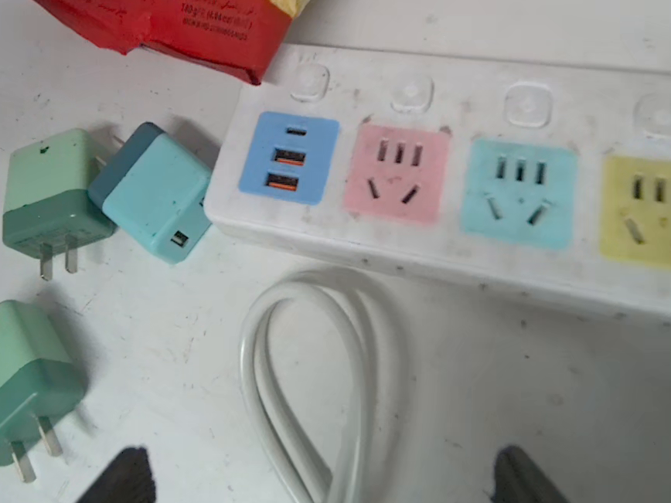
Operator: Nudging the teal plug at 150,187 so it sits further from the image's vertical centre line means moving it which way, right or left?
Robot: Left
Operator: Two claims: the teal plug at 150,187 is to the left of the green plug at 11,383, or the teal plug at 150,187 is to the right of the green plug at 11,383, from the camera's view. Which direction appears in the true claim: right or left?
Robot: Right
